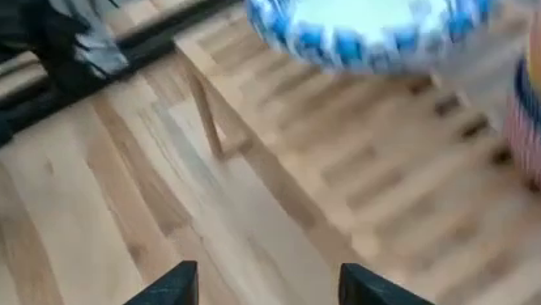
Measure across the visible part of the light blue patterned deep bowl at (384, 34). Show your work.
Actual size ≈ 16.3 cm
Edge pixels: (250, 21), (486, 21)
Size in the image = 486 - 250 = 236 px
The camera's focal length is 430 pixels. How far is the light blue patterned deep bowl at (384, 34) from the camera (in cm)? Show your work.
Distance = focal length × actual size / size in the image = 430 × 16.3 / 236 = 29.7 cm
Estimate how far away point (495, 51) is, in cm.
33.1
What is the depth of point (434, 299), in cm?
24.1
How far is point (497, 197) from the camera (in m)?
0.27
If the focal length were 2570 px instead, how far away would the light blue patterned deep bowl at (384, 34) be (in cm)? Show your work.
Distance = focal length × actual size / size in the image = 2570 × 16.3 / 236 = 177.5 cm
